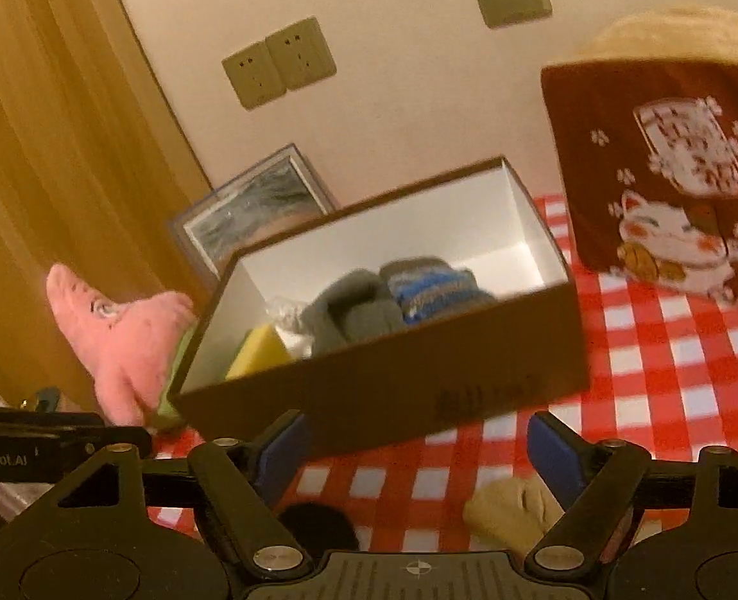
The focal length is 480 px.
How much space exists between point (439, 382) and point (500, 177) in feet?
0.873

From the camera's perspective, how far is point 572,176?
0.413 m

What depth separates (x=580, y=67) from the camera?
33.1 cm

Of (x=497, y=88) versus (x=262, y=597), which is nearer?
(x=262, y=597)

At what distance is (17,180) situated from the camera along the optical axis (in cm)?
47.7

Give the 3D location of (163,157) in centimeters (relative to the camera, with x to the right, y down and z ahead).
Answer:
(-34.0, -22.9, 71.0)

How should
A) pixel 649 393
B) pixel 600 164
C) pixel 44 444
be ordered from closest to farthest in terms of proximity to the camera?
pixel 44 444 → pixel 649 393 → pixel 600 164

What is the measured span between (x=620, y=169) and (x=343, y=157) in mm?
432

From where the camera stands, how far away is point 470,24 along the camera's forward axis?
1.695 feet

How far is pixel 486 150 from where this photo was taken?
2.040 ft

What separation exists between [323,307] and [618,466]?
1.175ft

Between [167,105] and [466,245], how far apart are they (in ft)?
1.818

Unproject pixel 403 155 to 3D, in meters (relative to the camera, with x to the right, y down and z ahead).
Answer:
(0.047, -0.207, 0.669)

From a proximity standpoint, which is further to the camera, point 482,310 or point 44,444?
point 482,310

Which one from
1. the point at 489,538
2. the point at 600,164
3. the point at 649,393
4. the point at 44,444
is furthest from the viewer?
the point at 600,164

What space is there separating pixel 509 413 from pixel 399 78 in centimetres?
45.4

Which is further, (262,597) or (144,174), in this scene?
(144,174)

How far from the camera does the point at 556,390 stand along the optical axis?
0.361 meters

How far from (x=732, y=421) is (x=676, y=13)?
1.271 feet

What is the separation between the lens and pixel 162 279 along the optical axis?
0.697 meters

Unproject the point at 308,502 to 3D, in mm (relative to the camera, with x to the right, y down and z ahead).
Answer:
(-55, 173, 386)

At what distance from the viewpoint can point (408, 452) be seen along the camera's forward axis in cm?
39.3

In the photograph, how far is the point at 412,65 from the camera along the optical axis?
57.7 centimetres
